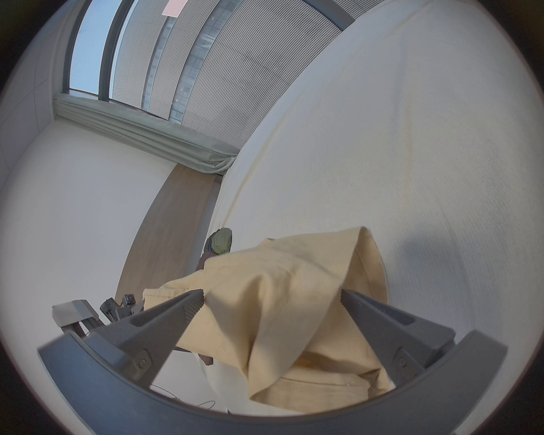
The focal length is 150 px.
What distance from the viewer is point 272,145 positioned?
481 millimetres

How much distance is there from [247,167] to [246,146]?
0.423 metres

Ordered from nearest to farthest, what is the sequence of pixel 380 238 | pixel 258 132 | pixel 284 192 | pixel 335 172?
1. pixel 380 238
2. pixel 335 172
3. pixel 284 192
4. pixel 258 132

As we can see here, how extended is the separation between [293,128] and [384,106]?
0.918ft

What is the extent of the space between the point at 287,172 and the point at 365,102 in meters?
0.207

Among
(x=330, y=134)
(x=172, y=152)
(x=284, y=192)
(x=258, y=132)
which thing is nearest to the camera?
(x=330, y=134)

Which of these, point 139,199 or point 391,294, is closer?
point 391,294

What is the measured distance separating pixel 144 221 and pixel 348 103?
4.060 ft

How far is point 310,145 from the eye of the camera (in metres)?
0.276

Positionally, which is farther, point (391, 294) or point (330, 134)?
point (330, 134)

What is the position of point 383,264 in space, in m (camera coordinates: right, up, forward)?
(0.096, -0.040, 0.104)

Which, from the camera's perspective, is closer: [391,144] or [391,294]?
[391,294]

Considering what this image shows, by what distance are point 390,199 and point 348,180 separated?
62 millimetres

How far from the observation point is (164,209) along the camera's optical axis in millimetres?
955

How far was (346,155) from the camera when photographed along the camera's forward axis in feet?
0.612

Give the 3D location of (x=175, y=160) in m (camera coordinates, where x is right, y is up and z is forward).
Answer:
(-0.856, 0.513, 1.114)

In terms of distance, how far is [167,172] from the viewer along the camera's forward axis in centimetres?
110.7

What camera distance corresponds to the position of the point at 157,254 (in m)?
0.804

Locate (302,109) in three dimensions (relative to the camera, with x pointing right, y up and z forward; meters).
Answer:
(0.096, 0.335, 0.383)

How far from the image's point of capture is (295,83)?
60.6 cm

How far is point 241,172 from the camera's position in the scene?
0.728 meters

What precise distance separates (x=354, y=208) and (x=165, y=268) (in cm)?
106.4

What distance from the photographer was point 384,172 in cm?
13.1
